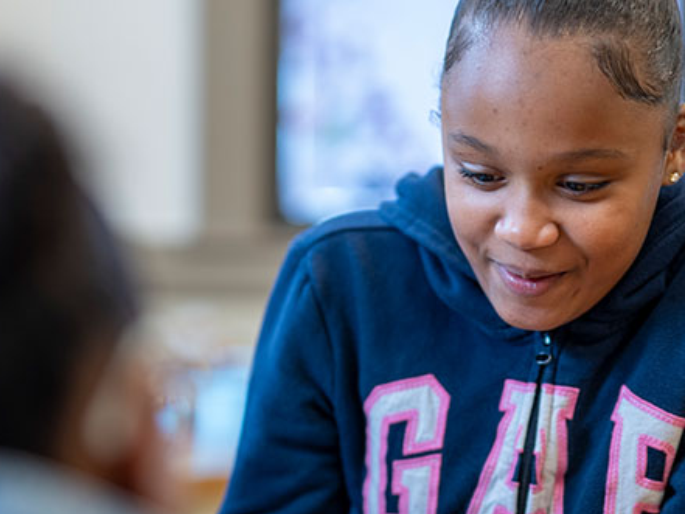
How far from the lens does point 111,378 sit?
61 cm

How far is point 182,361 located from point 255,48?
0.95m

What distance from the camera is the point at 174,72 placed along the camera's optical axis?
3.06m

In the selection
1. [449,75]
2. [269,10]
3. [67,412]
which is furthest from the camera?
[269,10]

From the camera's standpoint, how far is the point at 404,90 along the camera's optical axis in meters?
3.14

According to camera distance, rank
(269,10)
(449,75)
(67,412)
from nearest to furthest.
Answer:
(67,412), (449,75), (269,10)

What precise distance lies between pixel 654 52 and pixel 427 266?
0.26 metres

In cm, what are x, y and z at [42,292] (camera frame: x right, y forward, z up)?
(-14, 57, -2)

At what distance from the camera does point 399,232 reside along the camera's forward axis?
117 cm

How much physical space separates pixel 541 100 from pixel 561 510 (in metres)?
0.35

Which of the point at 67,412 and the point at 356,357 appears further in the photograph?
the point at 356,357

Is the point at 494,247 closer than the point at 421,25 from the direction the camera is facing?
Yes

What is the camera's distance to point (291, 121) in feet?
10.3

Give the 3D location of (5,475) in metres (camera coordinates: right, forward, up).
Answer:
(-0.15, 0.55, -0.10)

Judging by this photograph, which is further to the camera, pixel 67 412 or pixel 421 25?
pixel 421 25

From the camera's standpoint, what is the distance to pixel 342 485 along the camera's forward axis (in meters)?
1.14

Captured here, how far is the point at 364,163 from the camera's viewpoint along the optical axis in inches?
124

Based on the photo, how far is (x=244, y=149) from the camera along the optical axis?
308cm

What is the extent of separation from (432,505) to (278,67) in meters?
2.17

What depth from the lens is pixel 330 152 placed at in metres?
3.16

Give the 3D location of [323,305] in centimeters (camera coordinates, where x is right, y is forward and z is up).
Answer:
(-2, 113, -4)

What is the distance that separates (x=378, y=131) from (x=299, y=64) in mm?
258

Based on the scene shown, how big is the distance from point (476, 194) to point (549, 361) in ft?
0.53
